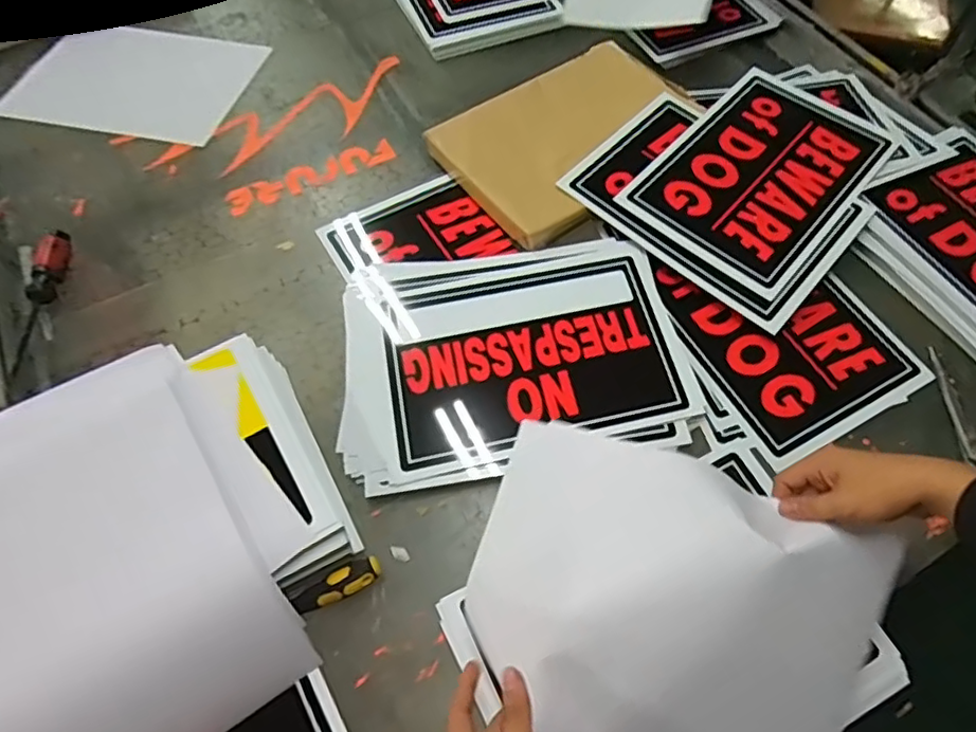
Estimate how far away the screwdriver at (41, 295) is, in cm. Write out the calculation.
Edge pixels: (46, 234), (14, 379)
Physical size parallel to the image plane ≈ 18.1 cm
Apparent size = √((46 − 14)² + (379 − 234)²) = 148 px
Focal length ≈ 630 px
Depth = focal length × physical size ÷ apparent size = 630 × 18.1 ÷ 148 = 77.0 cm
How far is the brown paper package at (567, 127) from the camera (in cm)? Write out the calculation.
Edge pixels: (476, 202), (631, 54)
Physical size parallel to the image plane ≈ 31.5 cm
Apparent size = √((631 − 476)² + (202 − 54)²) = 214 px
Depth = focal length × physical size ÷ apparent size = 630 × 31.5 ÷ 214 = 92.7 cm
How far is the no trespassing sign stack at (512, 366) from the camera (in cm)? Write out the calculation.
Edge pixels: (346, 387), (674, 330)
Physical size parallel to the image plane ≈ 40.0 cm
Apparent size = √((674 − 346)² + (387 − 330)²) = 333 px
Depth = focal length × physical size ÷ apparent size = 630 × 40.0 ÷ 333 = 75.7 cm
